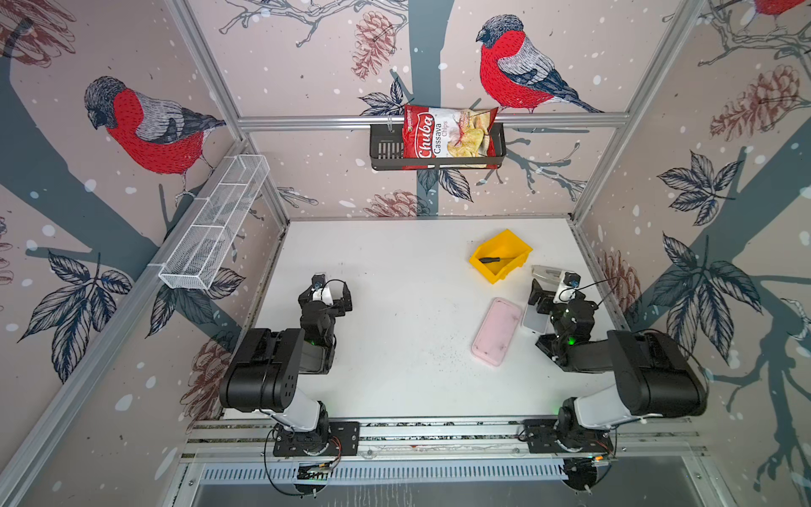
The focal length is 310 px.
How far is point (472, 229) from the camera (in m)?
1.267
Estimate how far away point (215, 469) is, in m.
0.716
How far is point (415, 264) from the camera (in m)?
1.087
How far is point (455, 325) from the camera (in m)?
0.942
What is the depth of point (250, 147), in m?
0.997
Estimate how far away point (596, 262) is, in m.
1.150
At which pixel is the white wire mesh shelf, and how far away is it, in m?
(195, 263), 0.708 m
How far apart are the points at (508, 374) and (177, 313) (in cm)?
86.2
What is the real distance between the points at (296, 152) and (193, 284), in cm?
57.4
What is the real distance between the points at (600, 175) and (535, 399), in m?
0.795
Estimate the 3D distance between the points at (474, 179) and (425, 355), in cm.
65.5
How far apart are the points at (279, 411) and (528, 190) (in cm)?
108.0
